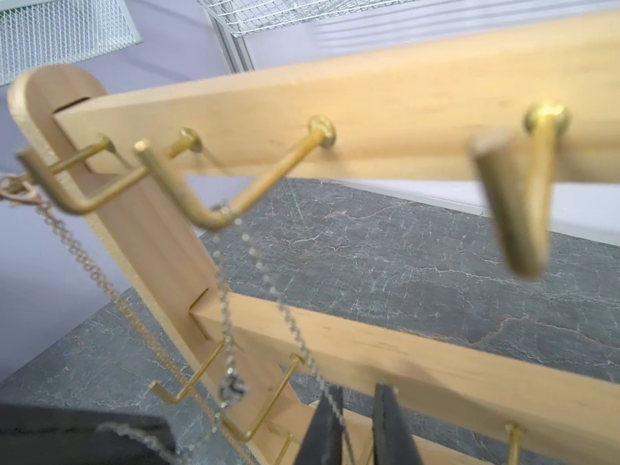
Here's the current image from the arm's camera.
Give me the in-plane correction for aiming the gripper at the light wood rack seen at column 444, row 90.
Right by 14 millimeters and up by 80 millimeters
